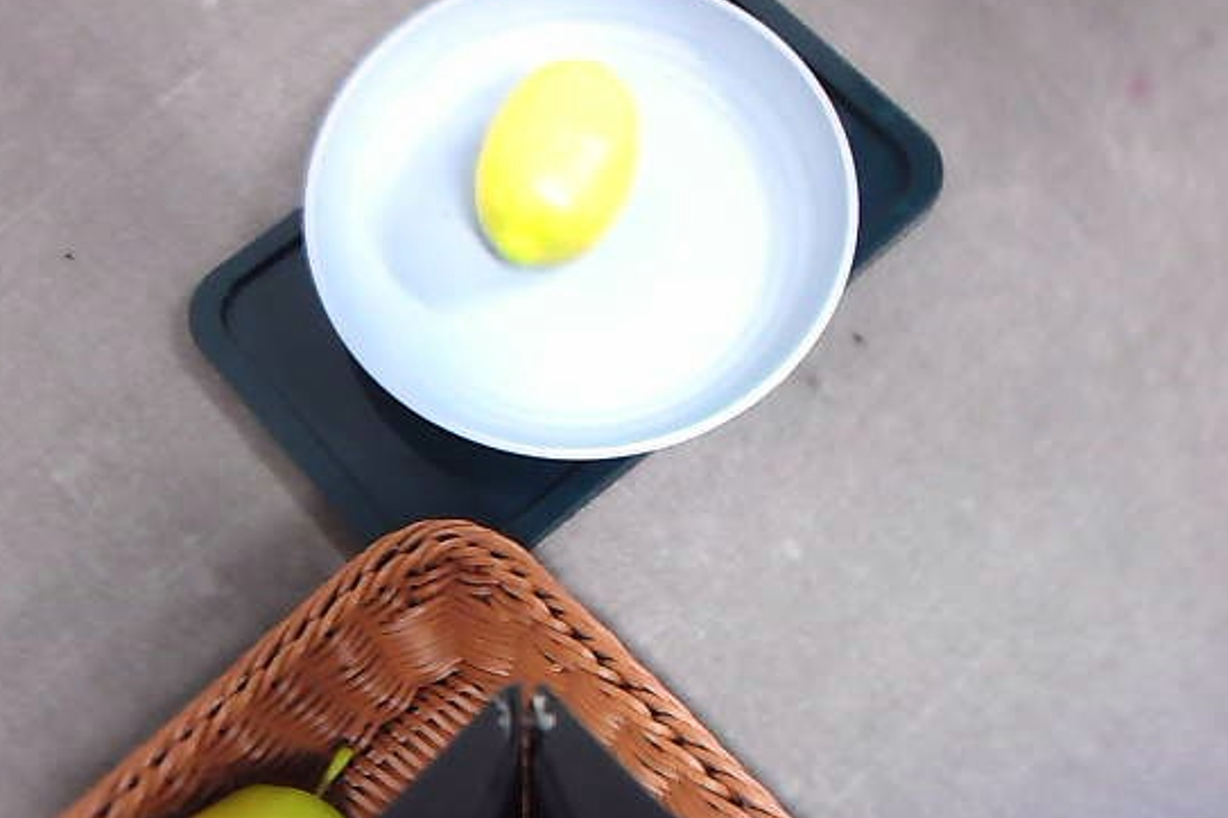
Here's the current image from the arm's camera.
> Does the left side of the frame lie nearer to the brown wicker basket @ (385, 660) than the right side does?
Yes
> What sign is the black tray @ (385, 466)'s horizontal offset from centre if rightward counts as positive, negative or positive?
Negative
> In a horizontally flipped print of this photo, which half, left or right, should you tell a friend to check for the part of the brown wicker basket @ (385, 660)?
Right
